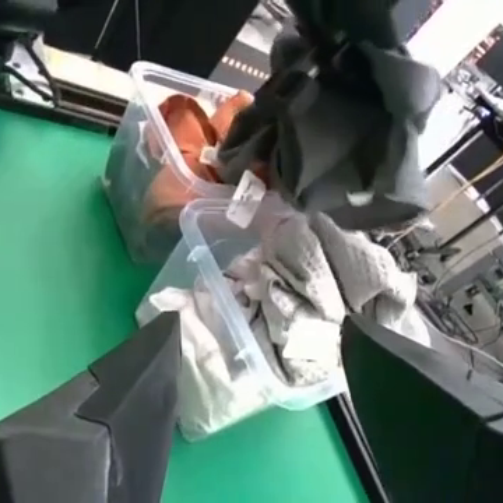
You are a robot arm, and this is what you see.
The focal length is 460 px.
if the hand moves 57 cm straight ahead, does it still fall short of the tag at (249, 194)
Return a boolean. false
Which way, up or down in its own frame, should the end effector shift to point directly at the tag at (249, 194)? down
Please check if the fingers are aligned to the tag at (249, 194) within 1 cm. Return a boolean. false
